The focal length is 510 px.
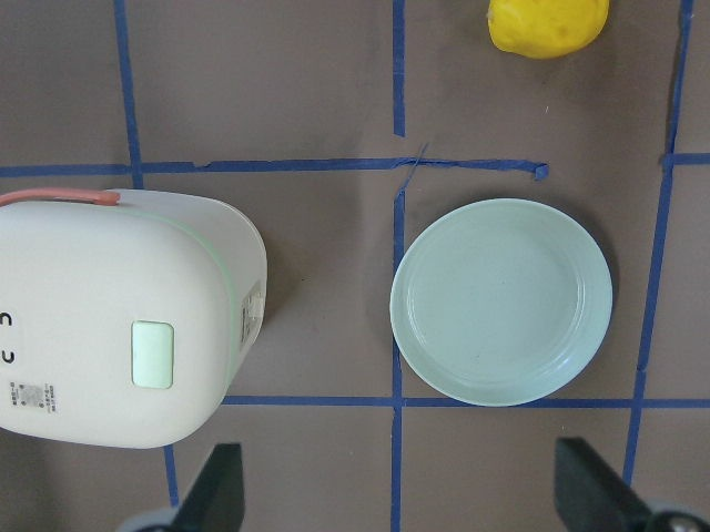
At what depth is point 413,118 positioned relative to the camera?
455mm

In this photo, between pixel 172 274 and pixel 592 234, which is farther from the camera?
pixel 592 234

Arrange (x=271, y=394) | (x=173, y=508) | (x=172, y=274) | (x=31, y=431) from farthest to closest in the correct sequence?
1. (x=173, y=508)
2. (x=271, y=394)
3. (x=31, y=431)
4. (x=172, y=274)

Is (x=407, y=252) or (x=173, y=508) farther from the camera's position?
(x=173, y=508)

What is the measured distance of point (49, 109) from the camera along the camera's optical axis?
18.46 inches

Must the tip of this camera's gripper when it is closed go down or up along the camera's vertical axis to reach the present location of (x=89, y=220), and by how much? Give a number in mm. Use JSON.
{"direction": "up", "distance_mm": 86}

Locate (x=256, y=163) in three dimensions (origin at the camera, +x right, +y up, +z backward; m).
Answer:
(-0.097, 0.091, -0.472)

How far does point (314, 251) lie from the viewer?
49.0 cm

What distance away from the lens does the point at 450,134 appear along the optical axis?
1.500 ft

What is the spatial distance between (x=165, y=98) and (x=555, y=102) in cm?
34.5

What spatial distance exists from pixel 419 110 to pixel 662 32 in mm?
211

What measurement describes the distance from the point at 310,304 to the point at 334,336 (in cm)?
4.1

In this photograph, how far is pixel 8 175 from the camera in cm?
48.6

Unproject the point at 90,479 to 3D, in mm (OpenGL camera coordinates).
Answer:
(-301, -241, -567)

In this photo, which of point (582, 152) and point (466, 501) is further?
point (466, 501)

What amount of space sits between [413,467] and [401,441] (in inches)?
1.29

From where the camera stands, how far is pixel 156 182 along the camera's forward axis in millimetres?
481

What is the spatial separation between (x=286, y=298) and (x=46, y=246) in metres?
0.230

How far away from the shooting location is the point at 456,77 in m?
0.445

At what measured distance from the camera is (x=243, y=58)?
45.1 cm

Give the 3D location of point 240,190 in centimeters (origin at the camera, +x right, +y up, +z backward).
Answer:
(-11.4, 6.8, -47.9)

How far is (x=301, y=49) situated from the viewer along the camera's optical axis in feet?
1.464

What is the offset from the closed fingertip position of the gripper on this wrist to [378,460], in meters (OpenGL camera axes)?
(0.007, -0.149, -0.382)

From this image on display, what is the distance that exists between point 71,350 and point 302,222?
0.740 feet

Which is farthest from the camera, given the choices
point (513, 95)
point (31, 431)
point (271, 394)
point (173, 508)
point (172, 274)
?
point (173, 508)

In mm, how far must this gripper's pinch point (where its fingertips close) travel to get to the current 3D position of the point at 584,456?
55

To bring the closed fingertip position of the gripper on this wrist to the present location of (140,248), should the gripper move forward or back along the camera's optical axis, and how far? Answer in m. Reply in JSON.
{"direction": "forward", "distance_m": 0.151}
